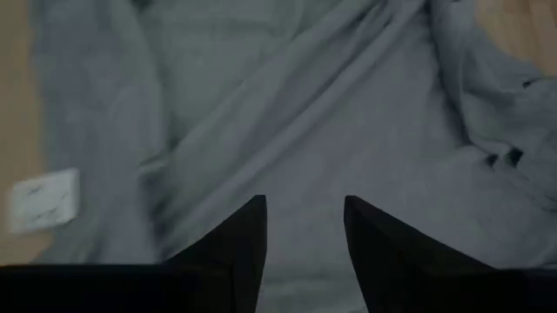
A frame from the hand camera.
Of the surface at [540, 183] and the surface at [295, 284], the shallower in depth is the surface at [295, 284].
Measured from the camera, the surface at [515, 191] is 0.221 meters away.
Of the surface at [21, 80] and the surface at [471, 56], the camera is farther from the surface at [471, 56].
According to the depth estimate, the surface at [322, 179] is 0.210 meters from the camera.
